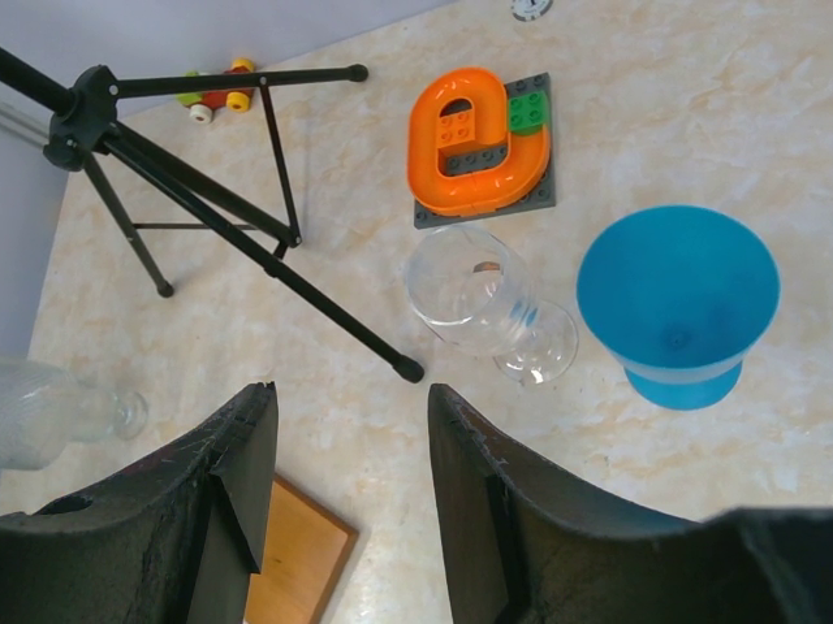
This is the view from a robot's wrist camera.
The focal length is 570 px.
Say whether the arm needs to shift left or right to align with the tripod.
Left
How deep is the tripod relative to the fingertips, in the gripper's pointing direction? Round it.
25 centimeters
